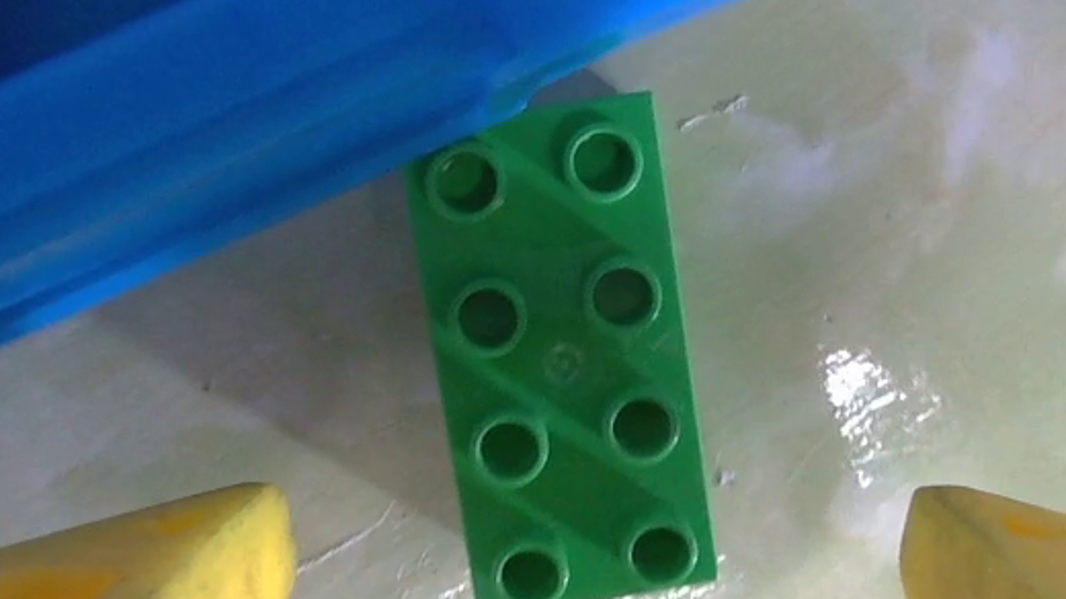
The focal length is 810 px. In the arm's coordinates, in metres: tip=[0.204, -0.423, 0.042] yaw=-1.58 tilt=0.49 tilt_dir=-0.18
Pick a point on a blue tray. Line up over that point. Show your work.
Blue tray: at (443, 40)
Going straight down, the gripper lands at: (593, 465)
Gap right in the image ≈ -0.015 m
Gap up in the image ≈ 0.045 m
Image right, in the arm's axes = (cos(yaw), sin(yaw)) = (cos(-1.58), sin(-1.58)) = (-0.009, -1.000)
Image up, in the arm's axes = (-sin(yaw), cos(yaw)) = (1.000, -0.009)
Move = gap right · image right + gap up · image up = -0.015 · (-0.009, -1.000) + 0.045 · (1.000, -0.009) = (0.045, 0.015) m
New position = tip + move = (0.204, -0.423) + (0.045, 0.015) = (0.249, -0.408) m
Distance to move = √(0.045² + 0.015²) = 0.047 m
Lined up already (within 0.02 m)? 0.047 ≥ 0.02, so no
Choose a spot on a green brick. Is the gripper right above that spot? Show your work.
Green brick: at (562, 357)
Going straight down, the gripper lands at: (593, 465)
Gap right in the image ≈ -0.004 m
Gap up in the image ≈ 0.014 m
Image right, in the arm's axes = (cos(yaw), sin(yaw)) = (cos(-1.58), sin(-1.58)) = (-0.009, -1.000)
Image up, in the arm's axes = (-sin(yaw), cos(yaw)) = (1.000, -0.009)
Move = gap right · image right + gap up · image up = -0.004 · (-0.009, -1.000) + 0.014 · (1.000, -0.009) = (0.014, 0.004) m
New position = tip + move = (0.204, -0.423) + (0.014, 0.004) = (0.218, -0.419) m
Distance to move = √(0.014² + 0.004²) = 0.015 m
Lined up (within 0.02 m)? 0.015 < 0.02, so yes
